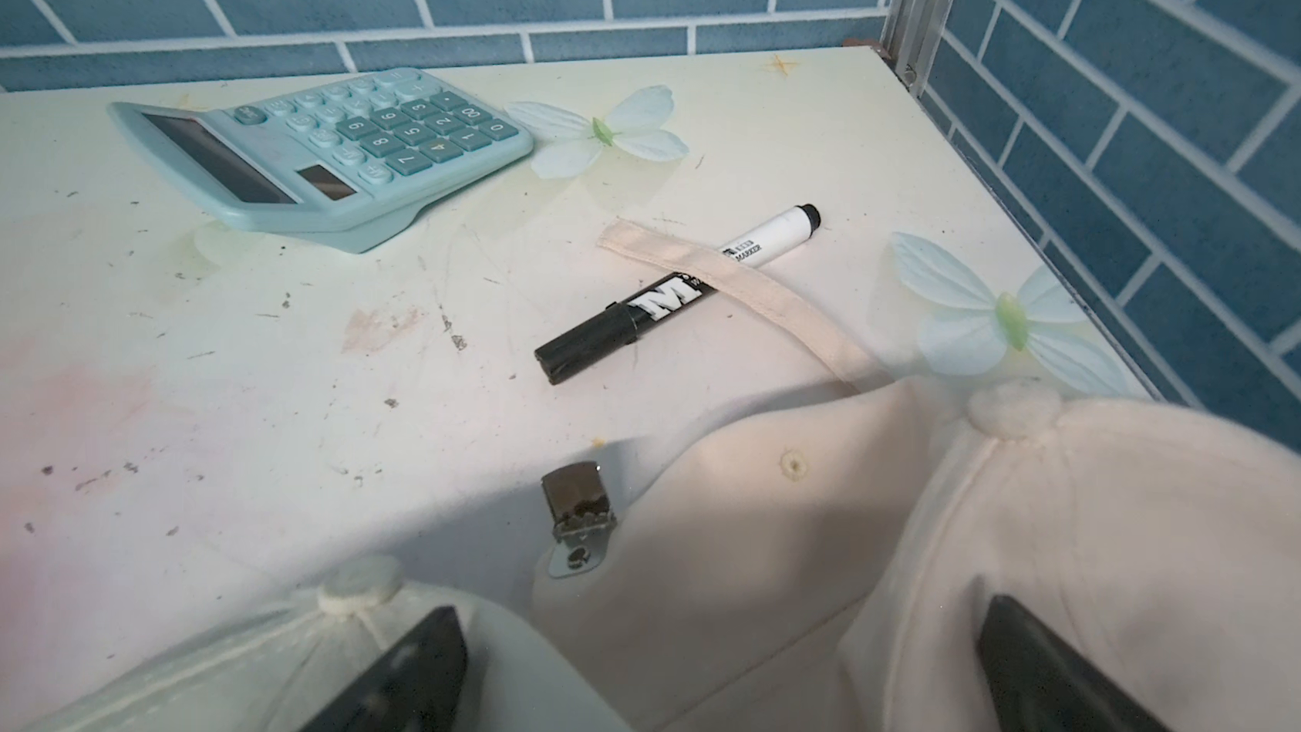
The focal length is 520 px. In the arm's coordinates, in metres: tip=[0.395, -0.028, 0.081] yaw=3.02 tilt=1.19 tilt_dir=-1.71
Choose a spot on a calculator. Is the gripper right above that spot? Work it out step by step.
Calculator: at (324, 164)
Going straight down, the gripper lands at: (704, 689)
Offset right in the picture ≈ -0.183 m
Offset up in the picture ≈ 0.190 m
Picture right, in the arm's axes = (cos(yaw), sin(yaw)) = (cos(3.02), sin(3.02)) = (-0.993, 0.121)
Picture up, in the arm's axes = (-sin(yaw), cos(yaw)) = (-0.121, -0.993)
Move = offset right · picture right + offset up · picture up = -0.183 · (-0.993, 0.121) + 0.190 · (-0.121, -0.993) = (0.159, -0.211) m
Target = tip + move = (0.395, -0.028) + (0.159, -0.211) = (0.554, -0.239) m
Length of the move = √(0.159² + (-0.211)²) = 0.264 m
Lined up (within 0.02 m)? 0.264 ≥ 0.02, so no
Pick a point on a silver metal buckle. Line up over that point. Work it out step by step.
Silver metal buckle: at (586, 521)
Going straight down, the gripper lands at: (704, 689)
Offset right in the picture ≈ -0.037 m
Offset up in the picture ≈ 0.039 m
Picture right, in the arm's axes = (cos(yaw), sin(yaw)) = (cos(3.02), sin(3.02)) = (-0.993, 0.121)
Picture up, in the arm's axes = (-sin(yaw), cos(yaw)) = (-0.121, -0.993)
Move = offset right · picture right + offset up · picture up = -0.037 · (-0.993, 0.121) + 0.039 · (-0.121, -0.993) = (0.032, -0.043) m
Target = tip + move = (0.395, -0.028) + (0.032, -0.043) = (0.427, -0.071) m
Length of the move = √(0.032² + (-0.043)²) = 0.054 m
Lined up before moving (within 0.02 m)? 0.054 ≥ 0.02, so no
